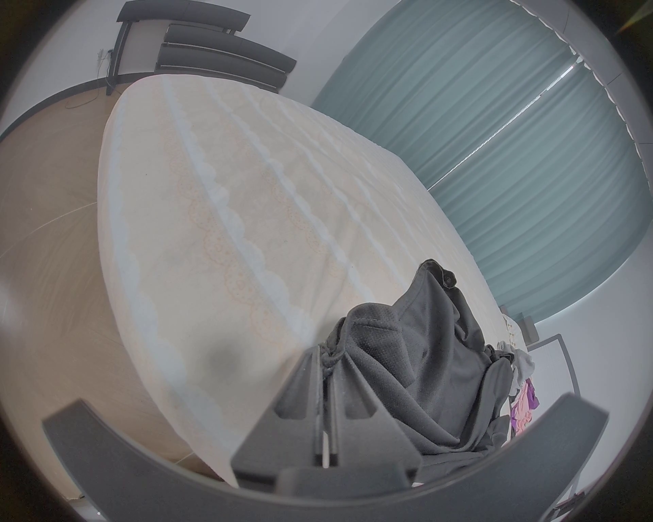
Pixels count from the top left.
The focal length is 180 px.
foreground pick, the point at (397, 230) vs the point at (346, 199): The point at (346, 199).
which nearer the point at (429, 262) or the point at (266, 219): The point at (266, 219).
excess range of the point at (246, 172) relative to the point at (247, 376): 2.7 inches.
distance from camera to the point at (463, 364): 8.1 inches.
distance from the point at (346, 199) to the point at (397, 230): 4.4 inches.
dist the point at (463, 364) to the point at (247, 376): 12.0 inches.
d(the point at (266, 219), the point at (246, 172)): 2.3 inches.
